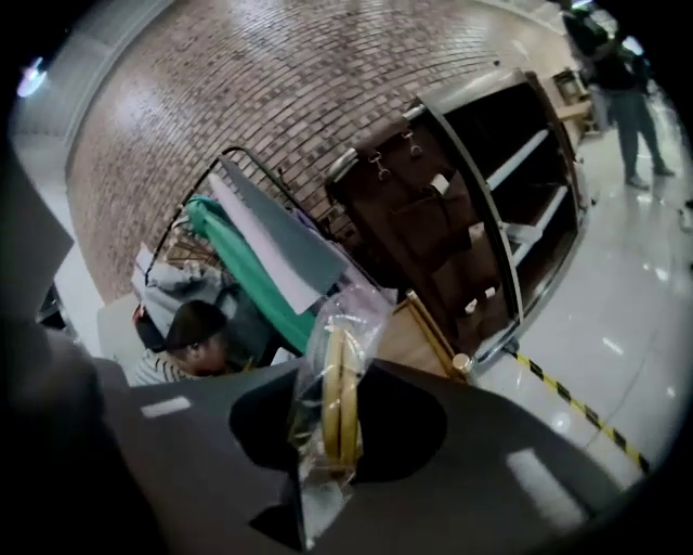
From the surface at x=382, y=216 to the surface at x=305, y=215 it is 32.7 centimetres.
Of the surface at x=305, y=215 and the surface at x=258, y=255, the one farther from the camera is the surface at x=305, y=215.
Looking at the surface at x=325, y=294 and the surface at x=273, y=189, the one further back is the surface at x=273, y=189.
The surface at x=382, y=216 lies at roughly 39.4 centimetres from the camera.
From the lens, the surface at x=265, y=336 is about 85.4 centimetres away.
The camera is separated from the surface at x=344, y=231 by 85.5 centimetres.
